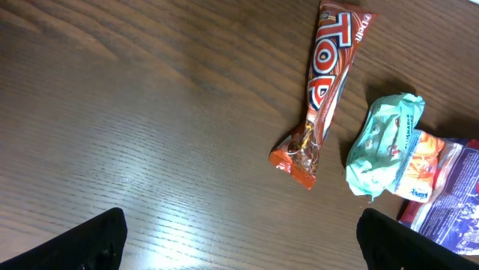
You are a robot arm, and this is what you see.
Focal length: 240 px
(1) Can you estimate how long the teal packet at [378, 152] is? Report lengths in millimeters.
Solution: 113 millimeters
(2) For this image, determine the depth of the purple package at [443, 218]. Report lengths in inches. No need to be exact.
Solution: 11 inches
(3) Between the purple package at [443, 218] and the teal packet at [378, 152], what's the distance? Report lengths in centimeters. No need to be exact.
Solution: 12 centimeters
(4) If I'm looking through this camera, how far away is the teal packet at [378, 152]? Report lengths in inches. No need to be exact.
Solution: 10 inches
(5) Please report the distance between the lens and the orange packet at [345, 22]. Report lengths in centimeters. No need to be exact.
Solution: 21 centimeters
